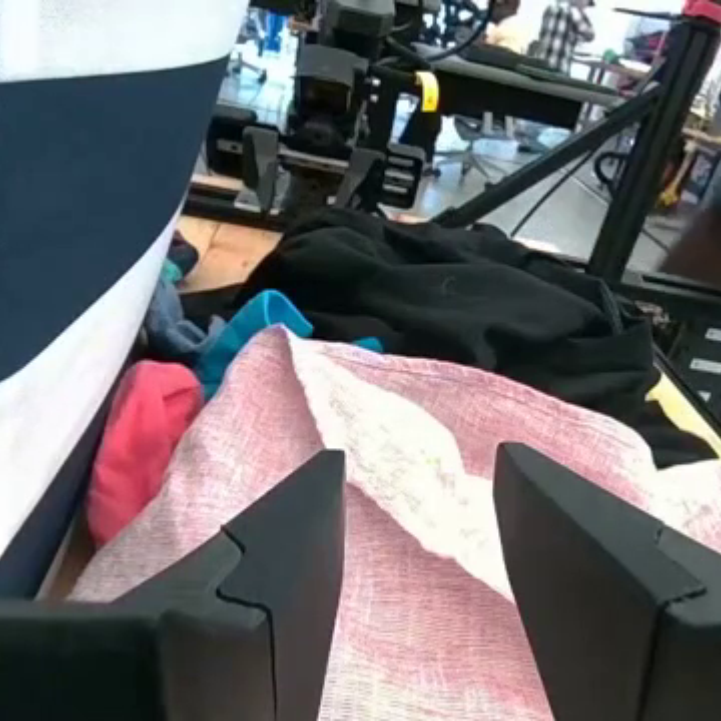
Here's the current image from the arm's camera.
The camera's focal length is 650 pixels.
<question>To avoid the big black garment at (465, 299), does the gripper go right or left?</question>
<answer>left</answer>
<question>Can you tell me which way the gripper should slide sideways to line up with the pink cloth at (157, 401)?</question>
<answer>left</answer>
